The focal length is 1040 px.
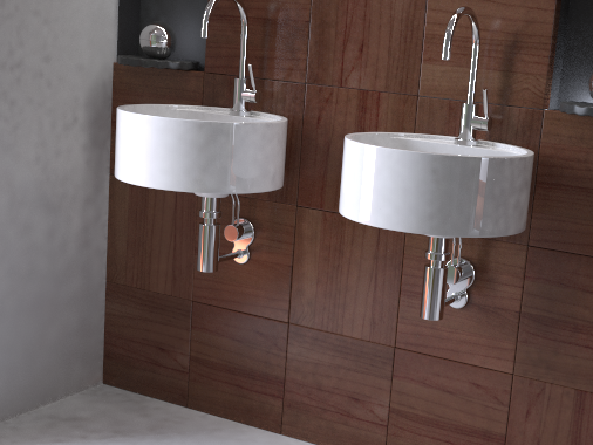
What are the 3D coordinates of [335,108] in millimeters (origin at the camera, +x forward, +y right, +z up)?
(2621, 100, 287)

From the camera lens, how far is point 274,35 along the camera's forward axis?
2.69 metres

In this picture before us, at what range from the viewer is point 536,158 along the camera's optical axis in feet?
7.76

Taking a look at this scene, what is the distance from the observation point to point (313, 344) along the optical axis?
2.74 m

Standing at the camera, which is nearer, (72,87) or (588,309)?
(588,309)

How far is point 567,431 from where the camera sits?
7.89ft

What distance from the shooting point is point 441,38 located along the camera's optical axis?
2.45 metres

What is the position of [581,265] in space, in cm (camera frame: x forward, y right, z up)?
(234, 65, -10)

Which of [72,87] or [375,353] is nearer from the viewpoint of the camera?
[375,353]

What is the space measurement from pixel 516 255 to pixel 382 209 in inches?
18.2

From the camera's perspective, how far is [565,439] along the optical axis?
2.41 m

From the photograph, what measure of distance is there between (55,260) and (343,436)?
0.92m

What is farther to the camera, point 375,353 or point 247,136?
point 375,353

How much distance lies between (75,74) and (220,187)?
2.25 feet

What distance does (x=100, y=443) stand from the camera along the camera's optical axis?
271 centimetres

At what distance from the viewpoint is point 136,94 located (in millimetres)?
2943

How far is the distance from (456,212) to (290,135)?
2.41 ft

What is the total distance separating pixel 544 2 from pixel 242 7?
2.51 feet

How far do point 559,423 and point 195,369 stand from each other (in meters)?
1.06

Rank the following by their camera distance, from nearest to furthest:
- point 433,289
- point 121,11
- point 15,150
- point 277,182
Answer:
point 433,289 < point 277,182 < point 15,150 < point 121,11

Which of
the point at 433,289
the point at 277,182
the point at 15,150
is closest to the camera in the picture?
the point at 433,289

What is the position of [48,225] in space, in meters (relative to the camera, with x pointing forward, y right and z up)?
(2.85, -0.67, -0.01)

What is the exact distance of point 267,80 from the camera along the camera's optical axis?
8.91 ft
